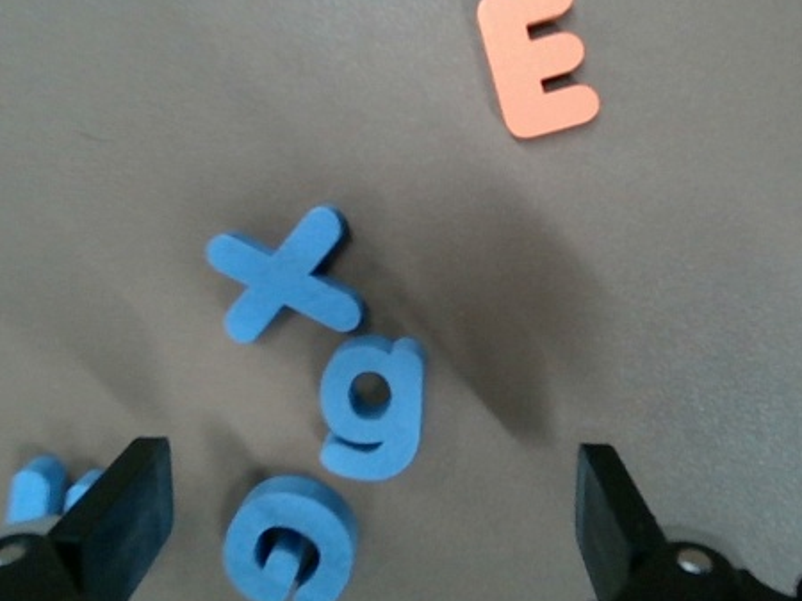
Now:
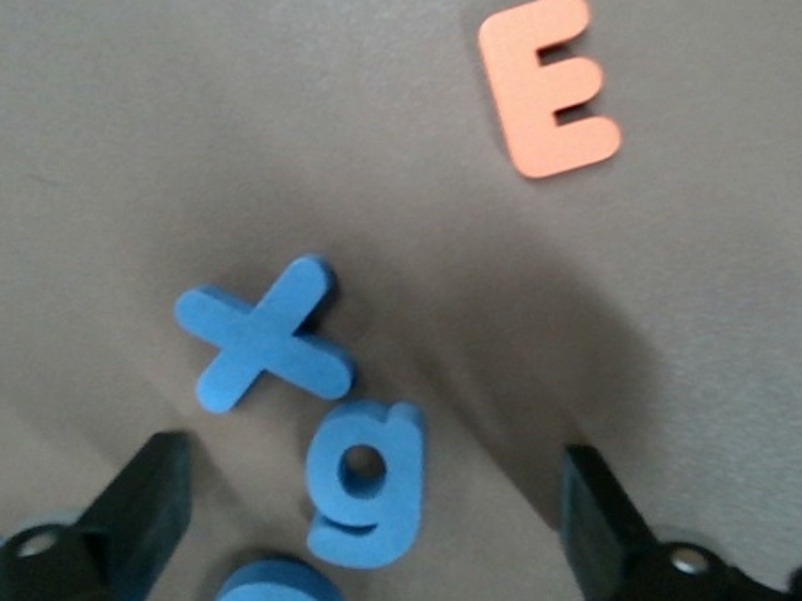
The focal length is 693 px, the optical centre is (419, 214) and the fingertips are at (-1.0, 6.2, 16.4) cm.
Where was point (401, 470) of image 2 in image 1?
[404, 395]
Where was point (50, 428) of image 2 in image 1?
[96, 358]
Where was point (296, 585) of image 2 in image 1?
[310, 495]
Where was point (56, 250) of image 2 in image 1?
[101, 199]
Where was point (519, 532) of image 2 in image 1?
[506, 454]
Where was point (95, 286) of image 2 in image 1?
[136, 231]
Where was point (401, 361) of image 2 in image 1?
[405, 300]
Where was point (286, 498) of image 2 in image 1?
[302, 418]
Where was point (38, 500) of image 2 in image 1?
[85, 423]
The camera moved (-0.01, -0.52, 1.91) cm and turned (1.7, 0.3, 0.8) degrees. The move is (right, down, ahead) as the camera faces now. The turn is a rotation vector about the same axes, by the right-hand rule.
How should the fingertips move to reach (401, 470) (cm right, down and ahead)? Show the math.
In image 1: (404, 395)
Lens distortion: small
Without the rotation = (404, 395) rotated by (-1.7, -0.3, -0.8) degrees = (403, 417)
Parallax in y = 417 - 470 = -53 px
Pixels from centre = 417 - 214 = 203 px
Depth = (focal length * move down - pixels from centre * move ahead) / parallax = (693 * (-0.52) - 203 * 1.91) / (-53) = (-360.36 - 387.73) / (-53) = -748.09 / (-53) = 14.1 cm
Right of the camera = (x - centre x) * depth / focal length = (401 - 419) * 14.1 / 693 = -0.4 cm
Down from the camera = (y - centre y) * depth / focal length = (470 - 214) * 14.1 / 693 = 5.2 cm
Offset = (right, down, depth) - fingertips = (-0.4, 5.2, 14.1) - (-1.0, 6.2, 16.4) = (0.6, -1.0, -2.3) cm
Between the fingers? maybe
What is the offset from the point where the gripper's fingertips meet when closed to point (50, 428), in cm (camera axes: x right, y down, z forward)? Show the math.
In image 1: (96, 358)
Lens distortion: small
Without the rotation = (96, 358) rotated by (-1.7, -0.3, -0.8) degrees = (92, 385)
Parallax in y = 385 - 428 = -43 px
Pixels from centre = 385 - 214 = 171 px
Depth = (focal length * move down - pixels from centre * move ahead) / parallax = (693 * (-0.52) - 171 * 1.91) / (-43) = (-360.36 - 326.61) / (-43) = -686.97 / (-43) = 16.0 cm
Right of the camera = (x - centre x) * depth / focal length = (50 - 419) * 16.0 / 693 = -8.5 cm
Down from the camera = (y - centre y) * depth / focal length = (428 - 214) * 16.0 / 693 = 4.9 cm
Offset = (right, down, depth) - fingertips = (-8.5, 4.9, 16.0) - (-1.0, 6.2, 16.4) = (-7.5, -1.3, -0.4) cm
Between the fingers? no
